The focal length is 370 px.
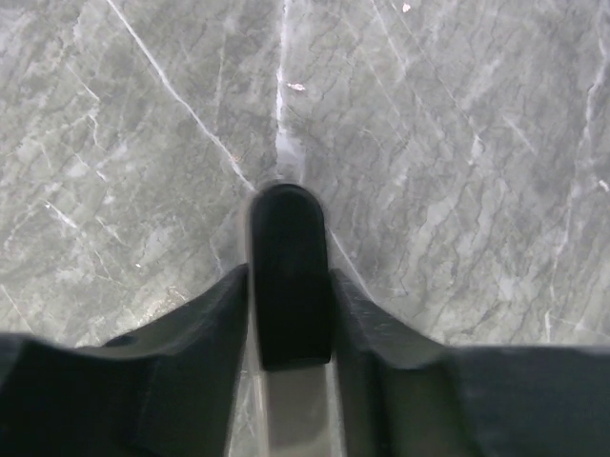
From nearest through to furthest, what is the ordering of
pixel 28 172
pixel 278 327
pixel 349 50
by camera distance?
pixel 278 327 → pixel 28 172 → pixel 349 50

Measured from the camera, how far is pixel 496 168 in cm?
20.4

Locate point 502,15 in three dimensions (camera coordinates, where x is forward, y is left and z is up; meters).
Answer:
(0.210, -0.113, 0.122)

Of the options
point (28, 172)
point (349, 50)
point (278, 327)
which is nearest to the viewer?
point (278, 327)

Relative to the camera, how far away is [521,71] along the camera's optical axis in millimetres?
210

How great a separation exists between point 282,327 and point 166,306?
0.071 meters

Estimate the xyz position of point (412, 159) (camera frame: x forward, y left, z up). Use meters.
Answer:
(0.196, -0.057, 0.038)

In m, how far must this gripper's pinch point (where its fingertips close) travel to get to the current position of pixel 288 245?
0.025

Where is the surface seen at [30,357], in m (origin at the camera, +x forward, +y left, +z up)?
(0.036, 0.026, -0.012)

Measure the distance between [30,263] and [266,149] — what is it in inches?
4.61

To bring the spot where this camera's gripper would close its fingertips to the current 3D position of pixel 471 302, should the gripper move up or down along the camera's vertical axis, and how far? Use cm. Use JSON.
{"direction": "down", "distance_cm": 2.0}

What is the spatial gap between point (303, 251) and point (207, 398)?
5.8 cm

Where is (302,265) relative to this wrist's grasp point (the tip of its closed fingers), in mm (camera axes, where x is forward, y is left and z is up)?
(-20, -6, 6)

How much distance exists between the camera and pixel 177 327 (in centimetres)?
8.6

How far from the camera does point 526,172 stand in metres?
0.207

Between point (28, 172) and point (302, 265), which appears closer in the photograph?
point (302, 265)

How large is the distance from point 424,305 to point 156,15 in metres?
0.195

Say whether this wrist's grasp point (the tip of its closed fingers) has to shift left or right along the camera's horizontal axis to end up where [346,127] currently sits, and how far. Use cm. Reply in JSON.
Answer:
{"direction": "right", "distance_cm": 2.8}

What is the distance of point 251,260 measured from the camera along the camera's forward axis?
0.426 ft

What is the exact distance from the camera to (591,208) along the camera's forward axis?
0.698ft

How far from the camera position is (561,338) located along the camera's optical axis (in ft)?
0.673

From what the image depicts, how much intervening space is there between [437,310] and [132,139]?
6.79 inches

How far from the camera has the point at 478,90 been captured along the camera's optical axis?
204 mm

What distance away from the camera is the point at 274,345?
0.423 ft

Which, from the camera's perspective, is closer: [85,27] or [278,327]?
[278,327]
